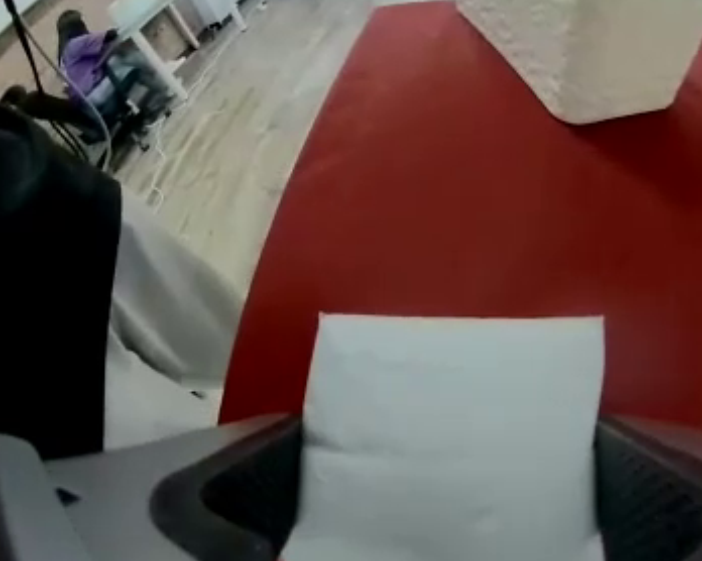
Looking at point (249,229) and point (684,331), what sits nearer the lens is point (684,331).
In the comparison between point (446,107) and point (263,85), the closer to the camera is point (446,107).
Between point (545,109) and point (469,305), the object deeper in the scene is point (545,109).
